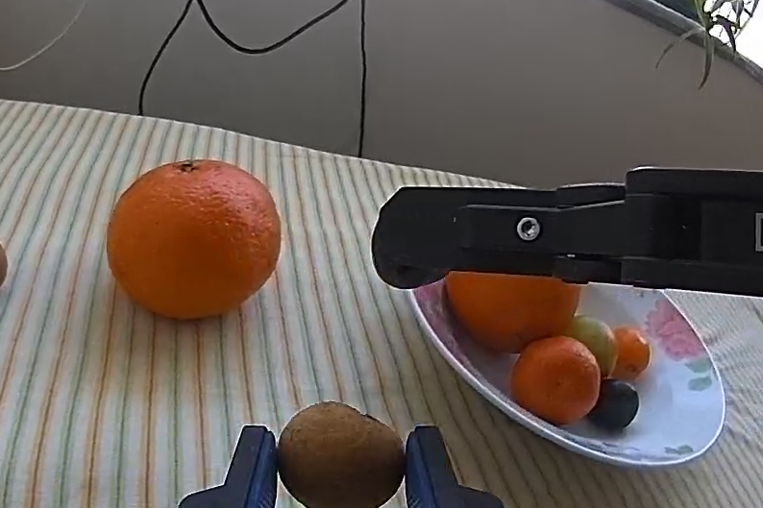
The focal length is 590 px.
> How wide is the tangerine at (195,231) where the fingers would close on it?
Probably around 7.0 centimeters.
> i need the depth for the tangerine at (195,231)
21.3 centimeters, roughly.
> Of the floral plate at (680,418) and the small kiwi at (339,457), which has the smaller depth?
The small kiwi.
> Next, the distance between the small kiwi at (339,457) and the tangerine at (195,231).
12.3 centimeters or so.
